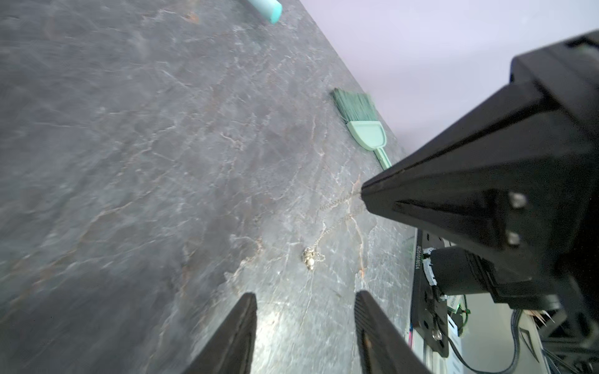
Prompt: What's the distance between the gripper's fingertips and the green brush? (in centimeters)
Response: about 35.8 centimeters

